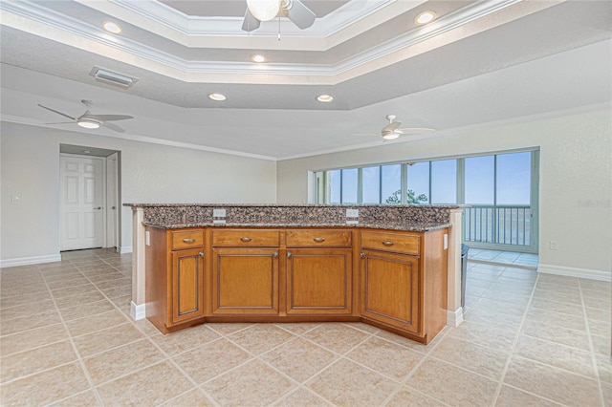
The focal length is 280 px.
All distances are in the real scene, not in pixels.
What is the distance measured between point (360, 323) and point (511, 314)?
5.04 feet

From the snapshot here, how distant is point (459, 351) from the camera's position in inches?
82.0

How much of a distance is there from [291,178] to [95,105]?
207 inches

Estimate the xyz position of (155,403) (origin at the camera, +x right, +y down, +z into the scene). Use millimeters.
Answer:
(-816, 1086, 1532)

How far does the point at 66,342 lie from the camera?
7.20 feet

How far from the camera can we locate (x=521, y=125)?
461 cm

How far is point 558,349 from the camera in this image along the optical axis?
2105 mm

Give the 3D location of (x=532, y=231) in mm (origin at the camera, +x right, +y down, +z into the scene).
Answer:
(4886, 609, 6109)

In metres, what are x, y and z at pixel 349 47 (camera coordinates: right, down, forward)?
(0.37, -1.31, 2.38)

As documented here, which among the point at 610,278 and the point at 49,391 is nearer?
the point at 49,391

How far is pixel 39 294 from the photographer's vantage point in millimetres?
3270

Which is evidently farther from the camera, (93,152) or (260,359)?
(93,152)

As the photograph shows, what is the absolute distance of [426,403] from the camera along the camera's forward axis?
60.7 inches

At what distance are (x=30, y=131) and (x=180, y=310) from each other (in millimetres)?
4888

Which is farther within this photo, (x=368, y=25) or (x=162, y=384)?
(x=368, y=25)

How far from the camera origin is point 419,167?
302 inches

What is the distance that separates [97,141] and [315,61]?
16.5ft

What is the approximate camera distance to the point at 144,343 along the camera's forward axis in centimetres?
218

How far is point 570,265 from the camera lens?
4.20 meters

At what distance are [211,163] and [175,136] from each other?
1489 mm

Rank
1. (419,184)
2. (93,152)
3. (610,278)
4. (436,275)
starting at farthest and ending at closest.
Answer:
(419,184)
(93,152)
(610,278)
(436,275)

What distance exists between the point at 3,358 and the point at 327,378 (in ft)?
7.33

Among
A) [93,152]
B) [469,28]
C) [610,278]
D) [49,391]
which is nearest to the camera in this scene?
[49,391]
